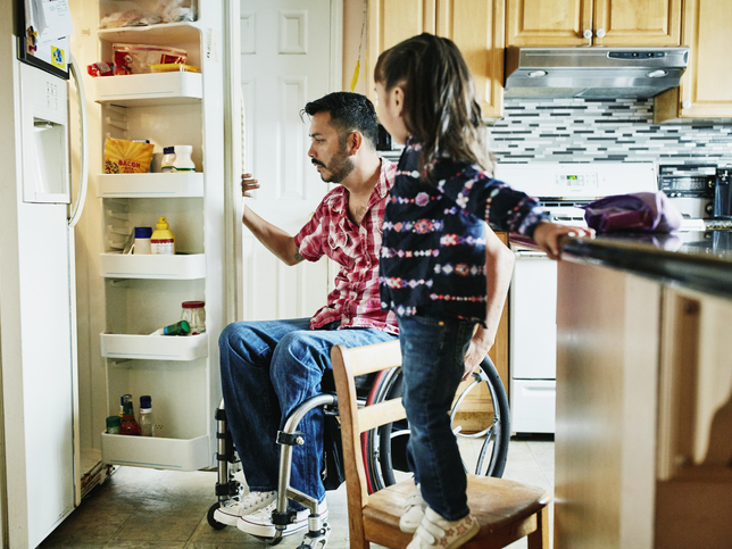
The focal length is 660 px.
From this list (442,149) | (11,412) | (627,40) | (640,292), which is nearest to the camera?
(640,292)

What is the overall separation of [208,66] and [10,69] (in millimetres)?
618

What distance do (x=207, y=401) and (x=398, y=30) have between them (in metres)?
1.78

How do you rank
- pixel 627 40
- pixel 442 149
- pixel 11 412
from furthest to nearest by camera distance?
1. pixel 627 40
2. pixel 11 412
3. pixel 442 149

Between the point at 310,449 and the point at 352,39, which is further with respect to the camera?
the point at 352,39

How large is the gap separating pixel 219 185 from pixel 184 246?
24cm

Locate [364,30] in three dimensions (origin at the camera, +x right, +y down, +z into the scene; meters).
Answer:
(-0.01, -1.20, 3.26)

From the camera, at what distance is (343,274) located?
2024 mm

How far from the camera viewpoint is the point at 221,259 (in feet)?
7.01

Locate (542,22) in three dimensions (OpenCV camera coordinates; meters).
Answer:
(0.76, -1.09, 2.89)

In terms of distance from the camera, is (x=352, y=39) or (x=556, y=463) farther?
(x=352, y=39)

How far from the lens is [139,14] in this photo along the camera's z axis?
210 centimetres

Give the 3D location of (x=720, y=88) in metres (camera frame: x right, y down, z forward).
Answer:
(1.55, -0.82, 2.94)

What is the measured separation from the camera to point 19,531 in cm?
169

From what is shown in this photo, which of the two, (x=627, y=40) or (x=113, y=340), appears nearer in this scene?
(x=113, y=340)

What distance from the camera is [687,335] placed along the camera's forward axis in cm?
70

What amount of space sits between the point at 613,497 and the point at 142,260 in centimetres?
159

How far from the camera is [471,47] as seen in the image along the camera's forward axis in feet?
9.55

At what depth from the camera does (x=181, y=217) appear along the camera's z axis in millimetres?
2176

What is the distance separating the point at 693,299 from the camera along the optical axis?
27.1 inches

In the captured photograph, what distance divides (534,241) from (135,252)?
152 cm

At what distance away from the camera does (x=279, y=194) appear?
3271mm

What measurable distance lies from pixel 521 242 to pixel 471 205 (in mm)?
225
